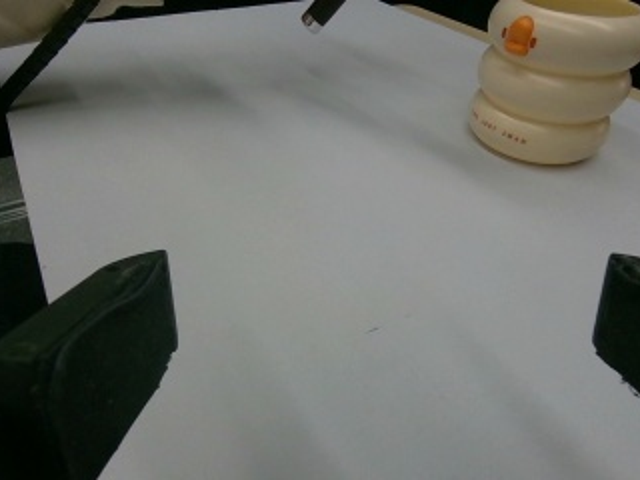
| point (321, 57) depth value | 481 millimeters. |
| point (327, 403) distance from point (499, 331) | 87 millimeters. |
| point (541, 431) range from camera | 162 millimeters. |
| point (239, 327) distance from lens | 202 millimeters. |
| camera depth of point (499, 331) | 198 millimeters. |
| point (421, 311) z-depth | 208 millimeters. |
